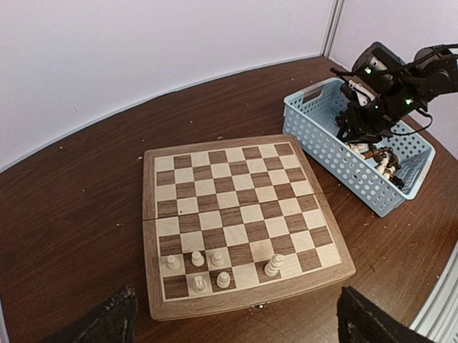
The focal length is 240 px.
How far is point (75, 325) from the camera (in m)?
0.056
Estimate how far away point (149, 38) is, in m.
0.464
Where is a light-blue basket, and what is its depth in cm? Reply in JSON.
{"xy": [312, 108], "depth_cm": 52.3}
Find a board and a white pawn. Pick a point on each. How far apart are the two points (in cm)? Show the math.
Board: pixel (244, 199), depth: about 36.7 cm
White pawn: pixel (277, 261), depth: about 29.9 cm
Gap across the image: about 8.6 cm
Depth gap = 36.7 - 29.9 = 6.8 cm
Straight-line distance = sqrt(gap across the image^2 + depth gap^2) = sqrt(8.6^2 + 6.8^2) = 11.0 cm
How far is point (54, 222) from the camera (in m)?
0.341
